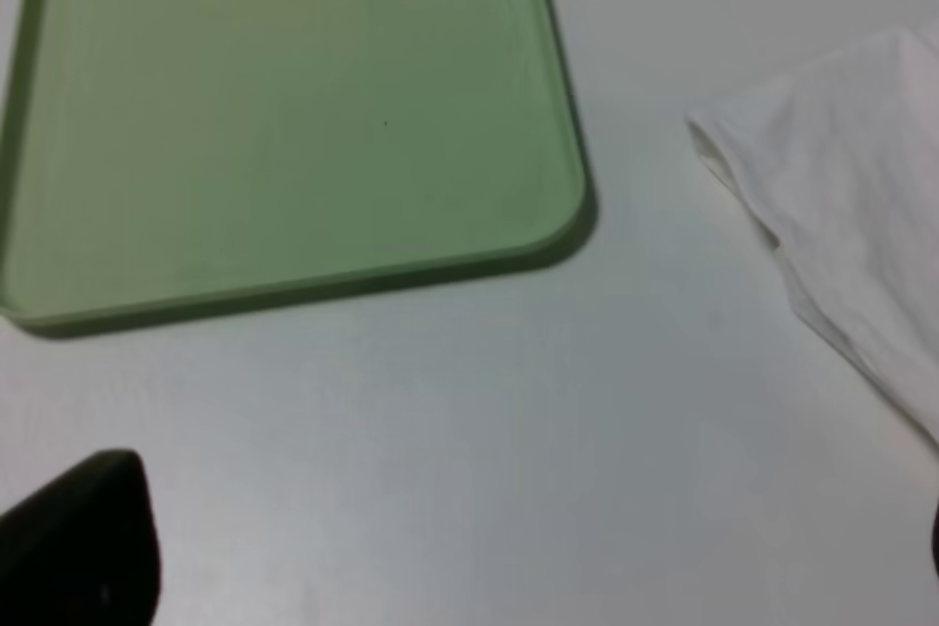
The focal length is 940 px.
<question>For alignment with the tray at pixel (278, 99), what lateral step should the arm take?
A) right: 109mm
B) left: 109mm</question>
<answer>B</answer>
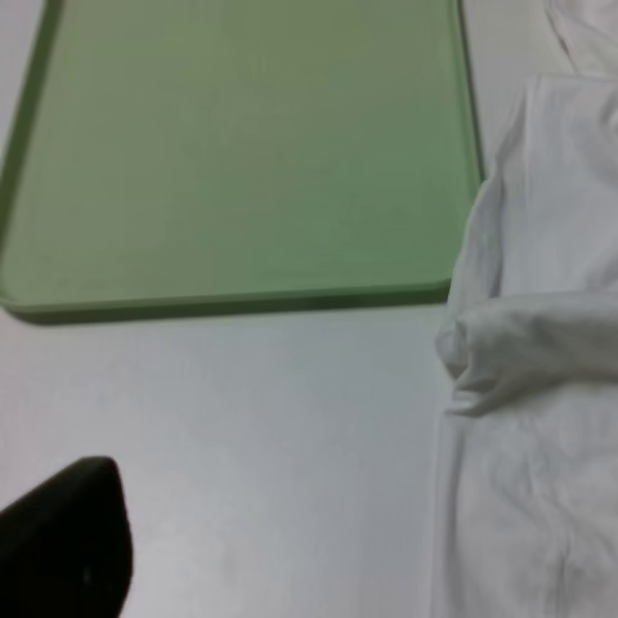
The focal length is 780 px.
<question>For alignment with the tray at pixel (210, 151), what lateral step should the arm take?
A) left: 119mm
B) right: 119mm</question>
<answer>A</answer>
